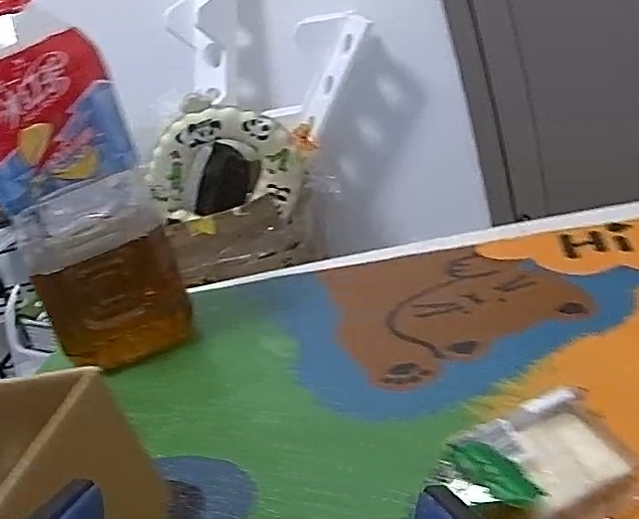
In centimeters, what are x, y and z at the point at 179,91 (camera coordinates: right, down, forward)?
(-37.3, -45.8, 196.1)

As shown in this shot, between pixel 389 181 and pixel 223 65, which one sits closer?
pixel 223 65

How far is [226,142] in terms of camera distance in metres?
1.66

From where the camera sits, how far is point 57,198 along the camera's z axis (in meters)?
0.47

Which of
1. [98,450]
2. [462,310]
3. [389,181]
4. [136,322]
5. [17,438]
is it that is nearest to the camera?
[98,450]

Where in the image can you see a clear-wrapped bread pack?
[560, 446]

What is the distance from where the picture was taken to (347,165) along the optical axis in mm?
1994

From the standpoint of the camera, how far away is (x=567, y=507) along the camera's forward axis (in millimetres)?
267

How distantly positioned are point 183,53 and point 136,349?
154.3cm

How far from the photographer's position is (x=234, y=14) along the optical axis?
179.5cm

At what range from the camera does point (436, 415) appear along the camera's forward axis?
0.38 m

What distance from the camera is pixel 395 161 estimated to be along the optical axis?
1.97m

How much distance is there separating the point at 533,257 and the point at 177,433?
0.886ft

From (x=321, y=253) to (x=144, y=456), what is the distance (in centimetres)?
175.1

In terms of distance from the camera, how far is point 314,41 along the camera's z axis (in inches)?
71.45

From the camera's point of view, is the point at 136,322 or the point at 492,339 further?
the point at 136,322

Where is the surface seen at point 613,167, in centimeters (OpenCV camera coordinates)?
(78.6, -25.4, 187.1)

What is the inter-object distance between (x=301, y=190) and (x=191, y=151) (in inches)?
10.73
